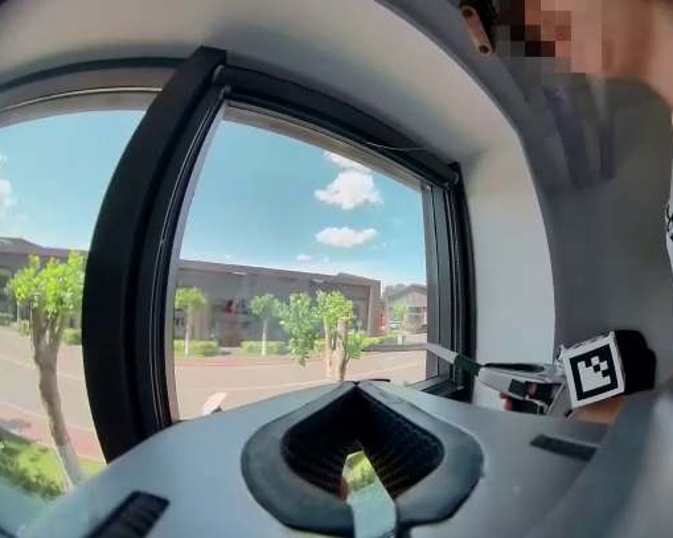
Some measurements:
estimated 3D distance, the spot at (495, 161) to the spot at (483, 198): 15.2 cm
measured depth of the spot at (410, 380): 61.9 cm
the spot at (331, 97) z-depth: 50.0 cm
depth at the spot at (310, 109): 44.0 cm
real distance the spot at (310, 109) to the spot at (500, 389): 69.0 cm
